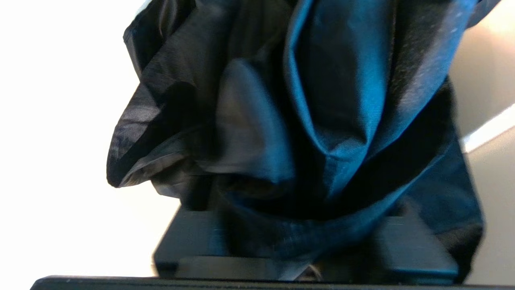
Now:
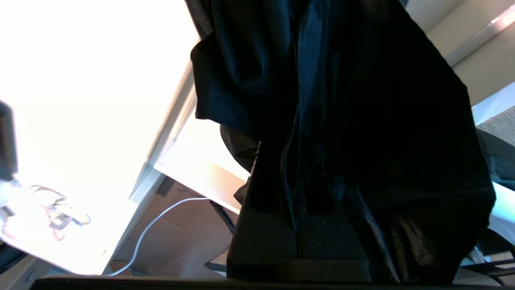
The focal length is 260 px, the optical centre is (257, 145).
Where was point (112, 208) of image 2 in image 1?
out of view
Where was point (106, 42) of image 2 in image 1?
out of view
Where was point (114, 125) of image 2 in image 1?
out of view
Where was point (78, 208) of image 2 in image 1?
out of view
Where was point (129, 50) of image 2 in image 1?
out of view
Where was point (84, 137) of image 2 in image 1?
out of view
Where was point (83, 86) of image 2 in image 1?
out of view
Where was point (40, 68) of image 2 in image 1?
out of view
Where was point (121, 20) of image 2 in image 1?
out of view
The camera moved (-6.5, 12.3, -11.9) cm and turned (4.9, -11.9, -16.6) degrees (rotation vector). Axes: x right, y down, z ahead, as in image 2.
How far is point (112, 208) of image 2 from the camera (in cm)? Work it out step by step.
Same point in image 1: out of view, so can't triangulate
Depth ≈ 44.1 cm
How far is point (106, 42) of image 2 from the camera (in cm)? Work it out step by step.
Same point in image 1: out of view, so can't triangulate
Depth ≈ 21.8 cm
